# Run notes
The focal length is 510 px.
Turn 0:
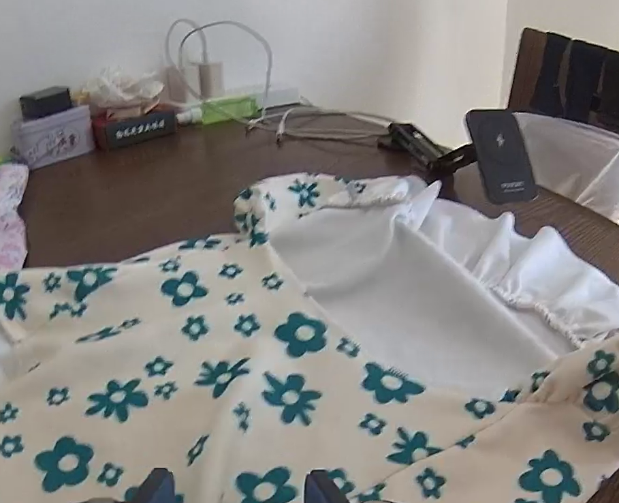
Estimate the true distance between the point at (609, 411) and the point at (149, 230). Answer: Roughly 36.3cm.
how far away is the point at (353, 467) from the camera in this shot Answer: Roughly 20.2cm.
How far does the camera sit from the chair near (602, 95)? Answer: Roughly 81.8cm.
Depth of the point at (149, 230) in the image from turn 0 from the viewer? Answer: Roughly 41.6cm.
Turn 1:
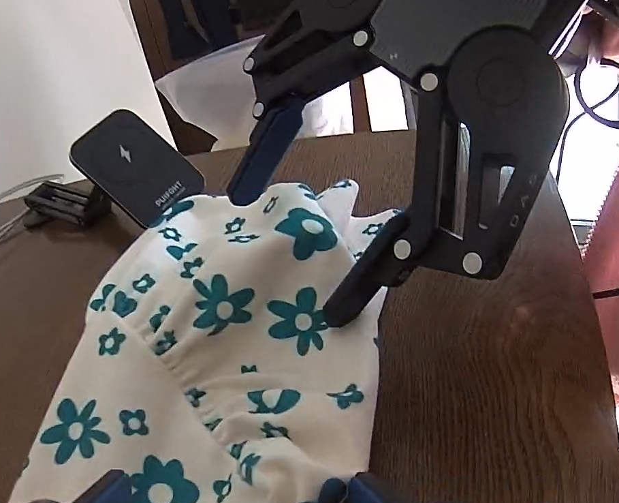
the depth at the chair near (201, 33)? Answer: Roughly 81.5cm.
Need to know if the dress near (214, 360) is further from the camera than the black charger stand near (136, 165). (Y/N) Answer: N.
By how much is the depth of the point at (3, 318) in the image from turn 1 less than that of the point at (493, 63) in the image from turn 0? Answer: 90.3cm.
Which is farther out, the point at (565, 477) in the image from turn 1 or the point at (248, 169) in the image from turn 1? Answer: The point at (248, 169) in the image from turn 1.
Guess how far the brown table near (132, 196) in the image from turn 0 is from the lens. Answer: Roughly 48.6cm.
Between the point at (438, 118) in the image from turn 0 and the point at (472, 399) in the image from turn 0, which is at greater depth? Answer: The point at (438, 118) in the image from turn 0.
